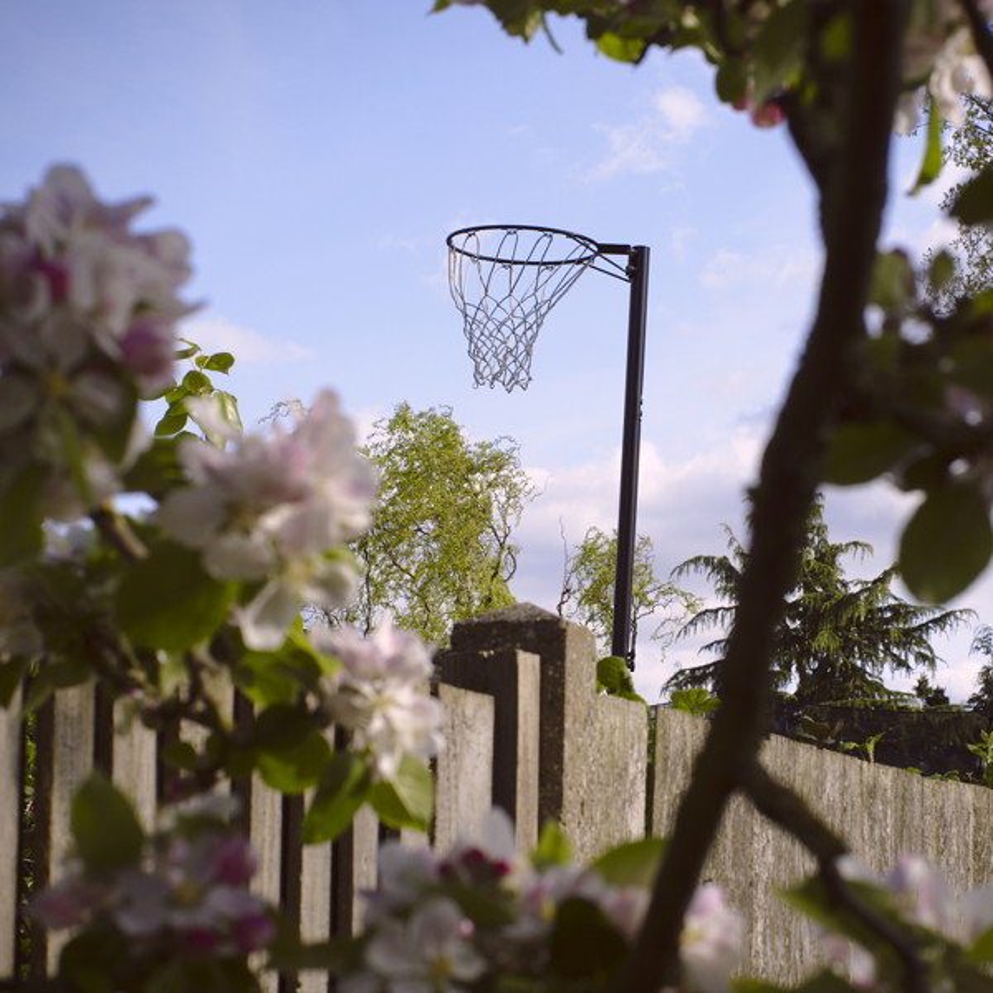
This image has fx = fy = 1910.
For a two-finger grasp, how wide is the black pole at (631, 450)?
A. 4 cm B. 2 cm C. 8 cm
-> A. 4 cm
